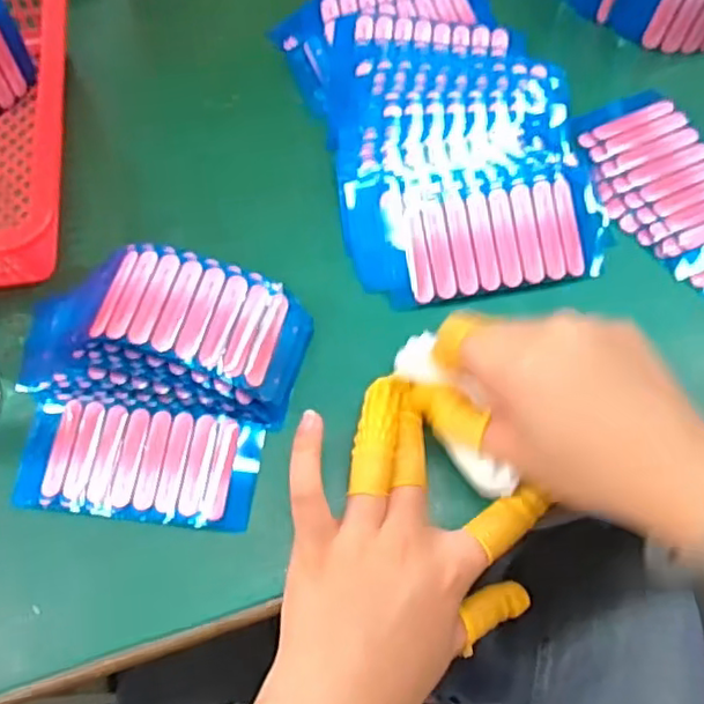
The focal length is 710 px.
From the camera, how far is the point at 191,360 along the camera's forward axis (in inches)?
12.99

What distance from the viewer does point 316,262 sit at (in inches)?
15.80

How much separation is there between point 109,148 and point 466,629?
343mm

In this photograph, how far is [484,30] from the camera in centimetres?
46.3

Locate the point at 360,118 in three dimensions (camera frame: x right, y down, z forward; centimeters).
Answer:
(0.3, -13.3, 42.9)

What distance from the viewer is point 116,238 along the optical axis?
0.405m

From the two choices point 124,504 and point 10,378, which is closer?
point 124,504

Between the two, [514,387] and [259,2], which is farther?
[259,2]

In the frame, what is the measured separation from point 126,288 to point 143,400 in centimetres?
5.8

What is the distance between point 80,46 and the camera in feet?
1.542

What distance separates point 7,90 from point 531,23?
1.098ft

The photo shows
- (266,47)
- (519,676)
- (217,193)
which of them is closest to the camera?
(217,193)

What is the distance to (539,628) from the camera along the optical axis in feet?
1.971

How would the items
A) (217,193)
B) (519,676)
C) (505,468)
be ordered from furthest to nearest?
(519,676) > (217,193) > (505,468)

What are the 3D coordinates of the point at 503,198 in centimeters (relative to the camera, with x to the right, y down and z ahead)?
(7.9, -7.9, 39.5)

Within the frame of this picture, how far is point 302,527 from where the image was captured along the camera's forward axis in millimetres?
307

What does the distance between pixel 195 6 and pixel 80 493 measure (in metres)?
0.344

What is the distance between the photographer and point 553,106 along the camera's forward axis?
1.440ft

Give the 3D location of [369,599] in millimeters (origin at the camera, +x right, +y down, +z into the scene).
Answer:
(7, 105, 291)

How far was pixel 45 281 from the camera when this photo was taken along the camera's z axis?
0.384 m

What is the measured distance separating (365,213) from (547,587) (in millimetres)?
395

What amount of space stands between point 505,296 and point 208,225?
17.1cm

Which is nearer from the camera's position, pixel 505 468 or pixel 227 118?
pixel 505 468
